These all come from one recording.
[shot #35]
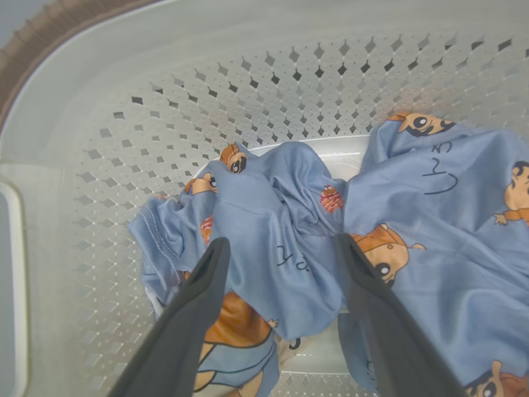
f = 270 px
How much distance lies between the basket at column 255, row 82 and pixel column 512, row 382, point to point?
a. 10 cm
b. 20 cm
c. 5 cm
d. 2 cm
b

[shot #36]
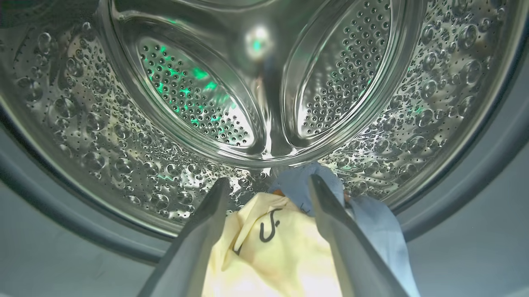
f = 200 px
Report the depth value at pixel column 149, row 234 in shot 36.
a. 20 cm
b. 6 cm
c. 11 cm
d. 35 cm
a

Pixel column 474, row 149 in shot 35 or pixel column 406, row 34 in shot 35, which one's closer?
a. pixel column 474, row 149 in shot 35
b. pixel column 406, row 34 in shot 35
b

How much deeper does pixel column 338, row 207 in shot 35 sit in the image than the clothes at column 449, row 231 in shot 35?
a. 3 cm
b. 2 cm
a

